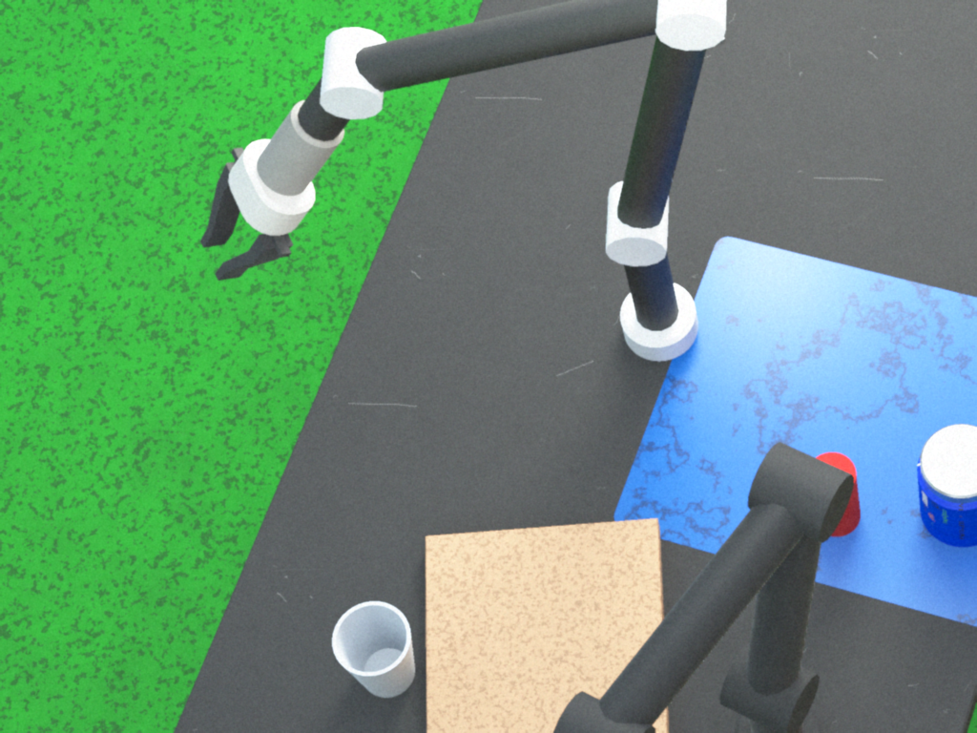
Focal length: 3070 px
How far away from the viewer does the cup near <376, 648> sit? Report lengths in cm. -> 269 cm
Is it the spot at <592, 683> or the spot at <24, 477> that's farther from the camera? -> the spot at <24, 477>
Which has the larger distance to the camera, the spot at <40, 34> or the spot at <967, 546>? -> the spot at <40, 34>
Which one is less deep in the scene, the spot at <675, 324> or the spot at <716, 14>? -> the spot at <716, 14>
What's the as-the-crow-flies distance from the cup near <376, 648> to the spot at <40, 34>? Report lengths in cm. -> 165 cm
